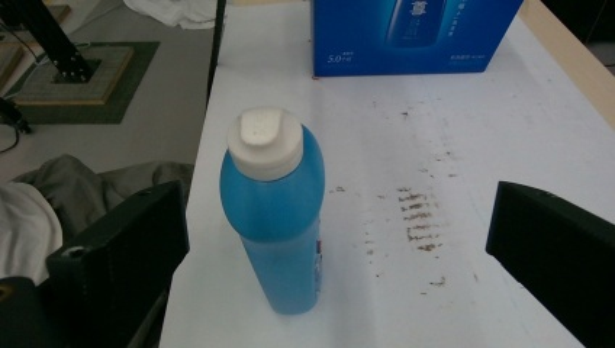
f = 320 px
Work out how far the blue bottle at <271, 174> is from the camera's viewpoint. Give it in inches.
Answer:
5.2 in
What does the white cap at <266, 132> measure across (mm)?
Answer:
31 mm
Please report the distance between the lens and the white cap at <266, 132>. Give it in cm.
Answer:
12.6 cm
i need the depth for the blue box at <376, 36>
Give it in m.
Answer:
0.398 m
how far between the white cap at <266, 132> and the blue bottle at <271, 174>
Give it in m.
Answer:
0.018 m
